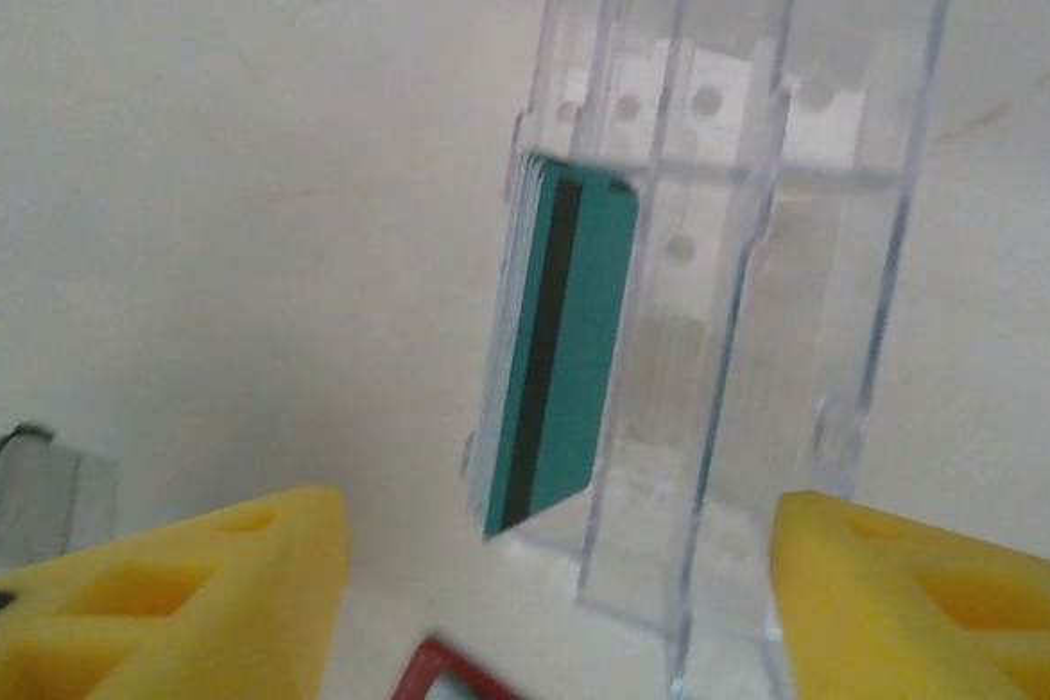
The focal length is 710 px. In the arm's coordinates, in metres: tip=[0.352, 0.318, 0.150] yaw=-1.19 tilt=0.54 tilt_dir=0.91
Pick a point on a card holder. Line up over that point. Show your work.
Card holder: at (450, 674)
Where the gripper would land: (682, 376)
Error right in the picture ≈ -0.078 m
Error up in the picture ≈ -0.109 m
Picture right, in the arm's axes = (cos(yaw), sin(yaw)) = (cos(-1.19), sin(-1.19)) = (0.372, -0.928)
Picture up, in the arm's axes = (-sin(yaw), cos(yaw)) = (0.928, 0.372)
Move = error right · picture right + error up · picture up = -0.078 · (0.372, -0.928) + (-0.109) · (0.928, 0.372) = (-0.130, 0.032) m
Goal = tip + move = (0.352, 0.318) + (-0.130, 0.032) = (0.222, 0.350) m
Length of the move = √((-0.130)² + 0.032²) = 0.134 m
Lined up to begin with (within 0.02 m)? 0.134 ≥ 0.02, so no
